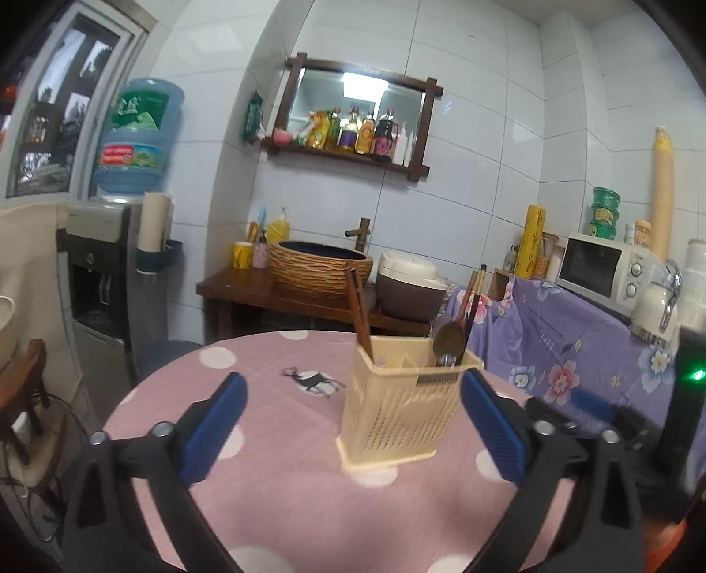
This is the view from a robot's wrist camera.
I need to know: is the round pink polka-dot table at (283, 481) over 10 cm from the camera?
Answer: Yes
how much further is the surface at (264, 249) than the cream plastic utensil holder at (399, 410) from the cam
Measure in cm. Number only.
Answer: 82.7
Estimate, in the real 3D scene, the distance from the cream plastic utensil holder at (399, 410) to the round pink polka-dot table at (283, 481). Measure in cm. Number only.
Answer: 15.4
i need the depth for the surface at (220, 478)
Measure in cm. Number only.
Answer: 21.9
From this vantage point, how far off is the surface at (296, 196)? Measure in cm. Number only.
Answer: 116.5
